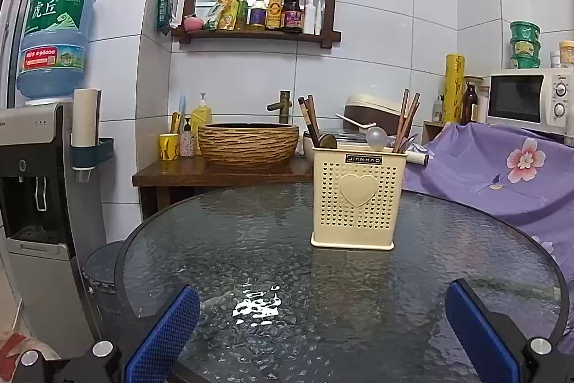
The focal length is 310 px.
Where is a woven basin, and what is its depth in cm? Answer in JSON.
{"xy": [225, 144], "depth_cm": 97.3}
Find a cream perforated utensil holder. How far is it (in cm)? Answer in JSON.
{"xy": [355, 184], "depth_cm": 45.6}
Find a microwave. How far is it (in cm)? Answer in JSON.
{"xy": [527, 98], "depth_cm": 95.2}
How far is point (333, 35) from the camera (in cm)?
129.1
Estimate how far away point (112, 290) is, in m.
0.701
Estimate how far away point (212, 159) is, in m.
1.027
